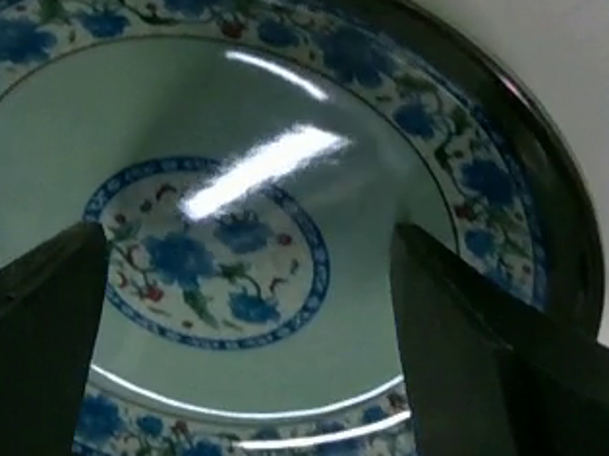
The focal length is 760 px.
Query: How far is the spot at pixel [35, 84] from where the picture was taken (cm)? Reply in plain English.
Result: 13.7 cm.
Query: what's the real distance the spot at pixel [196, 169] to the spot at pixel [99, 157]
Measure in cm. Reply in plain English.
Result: Approximately 1.9 cm.
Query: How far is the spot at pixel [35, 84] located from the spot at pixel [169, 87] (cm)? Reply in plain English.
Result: Straight line: 2.6 cm.
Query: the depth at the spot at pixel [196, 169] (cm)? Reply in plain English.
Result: I'd estimate 14.7 cm.
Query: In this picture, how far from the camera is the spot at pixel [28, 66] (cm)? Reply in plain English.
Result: I'd say 13.4 cm.
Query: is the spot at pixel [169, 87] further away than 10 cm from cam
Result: yes
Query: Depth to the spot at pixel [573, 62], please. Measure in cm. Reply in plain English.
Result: I'd say 12.7 cm.
